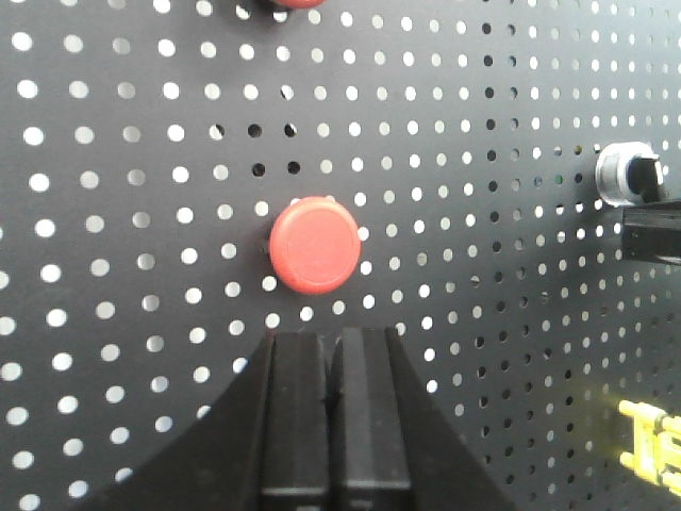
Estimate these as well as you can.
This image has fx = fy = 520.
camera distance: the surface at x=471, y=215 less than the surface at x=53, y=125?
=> no
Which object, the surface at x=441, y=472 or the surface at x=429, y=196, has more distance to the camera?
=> the surface at x=429, y=196
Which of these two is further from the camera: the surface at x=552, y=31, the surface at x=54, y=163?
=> the surface at x=552, y=31
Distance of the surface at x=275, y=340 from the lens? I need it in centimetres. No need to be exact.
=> roughly 11 cm
